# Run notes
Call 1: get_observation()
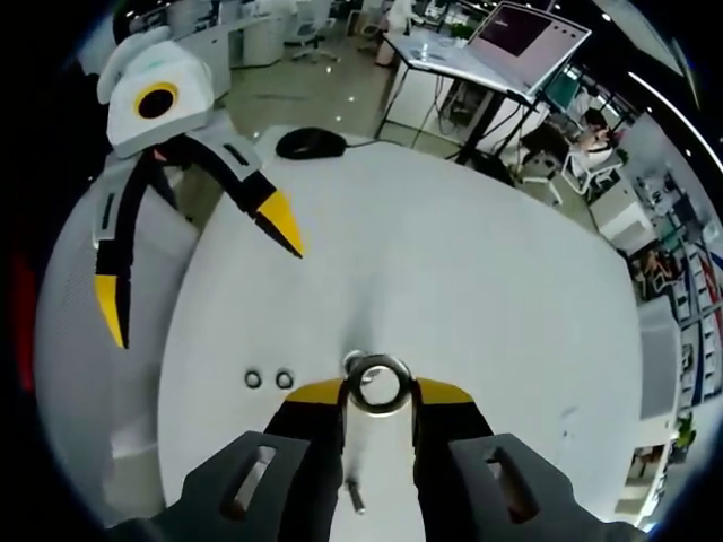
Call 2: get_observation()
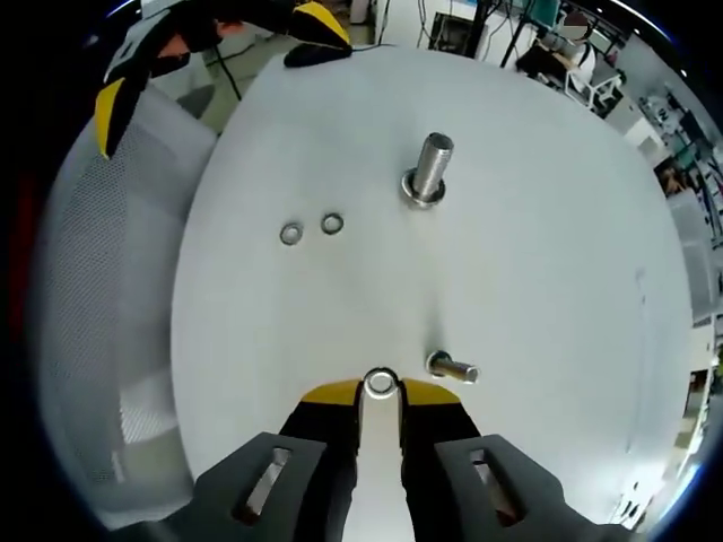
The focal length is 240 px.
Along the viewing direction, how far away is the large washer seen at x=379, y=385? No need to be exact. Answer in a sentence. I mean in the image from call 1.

The large washer seen at x=379, y=385 sits about 23 centimeters away.

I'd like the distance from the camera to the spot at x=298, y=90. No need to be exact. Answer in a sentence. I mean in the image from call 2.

It's roughly 24 centimeters from the lens.

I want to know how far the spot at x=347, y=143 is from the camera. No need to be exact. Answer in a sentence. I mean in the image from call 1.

That's 36 centimeters.

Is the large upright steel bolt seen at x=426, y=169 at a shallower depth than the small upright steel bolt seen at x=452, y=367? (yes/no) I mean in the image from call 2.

No.

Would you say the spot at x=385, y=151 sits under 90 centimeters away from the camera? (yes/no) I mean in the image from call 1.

Yes.

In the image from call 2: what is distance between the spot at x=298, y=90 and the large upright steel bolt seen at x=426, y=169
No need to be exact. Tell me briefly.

Just about 24 centimeters.

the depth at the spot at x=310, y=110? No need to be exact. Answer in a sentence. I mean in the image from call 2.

The camera is 22 centimeters from the spot at x=310, y=110.

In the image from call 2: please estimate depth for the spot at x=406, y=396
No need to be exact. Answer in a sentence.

It's roughly 9 centimeters from the lens.

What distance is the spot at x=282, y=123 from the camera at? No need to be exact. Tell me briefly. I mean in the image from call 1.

Maybe 147 centimeters.

